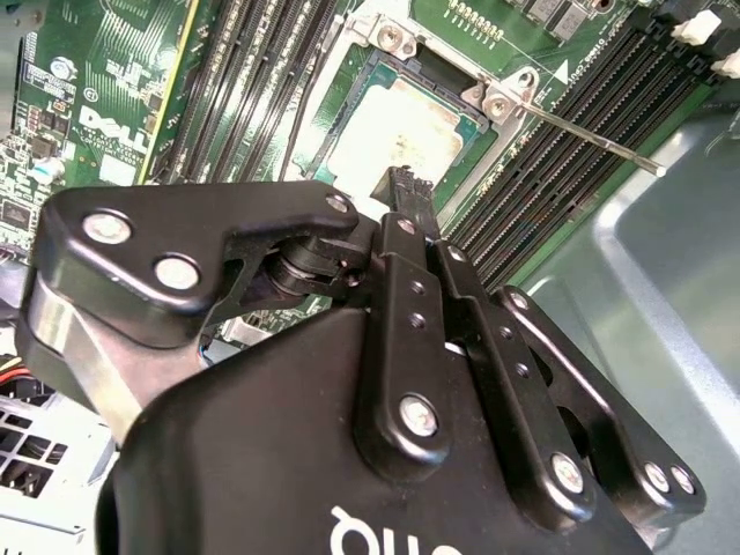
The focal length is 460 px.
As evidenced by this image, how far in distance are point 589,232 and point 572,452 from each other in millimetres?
148

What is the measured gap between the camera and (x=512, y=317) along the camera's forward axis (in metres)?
0.122

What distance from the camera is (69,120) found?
0.182 m

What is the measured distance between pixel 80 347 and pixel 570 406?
10.2cm

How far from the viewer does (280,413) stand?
0.214 feet

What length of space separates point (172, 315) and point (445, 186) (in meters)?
0.145

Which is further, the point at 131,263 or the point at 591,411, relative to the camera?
the point at 591,411

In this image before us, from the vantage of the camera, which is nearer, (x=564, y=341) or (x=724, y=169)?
(x=564, y=341)

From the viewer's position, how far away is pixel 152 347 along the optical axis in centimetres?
7.3

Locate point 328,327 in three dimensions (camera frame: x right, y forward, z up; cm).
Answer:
(-0.7, 8.6, -1.0)

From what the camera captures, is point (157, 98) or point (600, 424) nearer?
point (600, 424)

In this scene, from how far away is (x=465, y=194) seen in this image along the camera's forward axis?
0.644 feet

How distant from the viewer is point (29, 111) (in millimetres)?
180

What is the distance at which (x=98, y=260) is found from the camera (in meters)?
0.067

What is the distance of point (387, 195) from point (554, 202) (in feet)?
0.271

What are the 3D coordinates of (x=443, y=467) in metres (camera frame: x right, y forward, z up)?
(0.012, 0.071, -0.030)

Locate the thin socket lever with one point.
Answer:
[605, 143]

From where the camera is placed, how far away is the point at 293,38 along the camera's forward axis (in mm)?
161
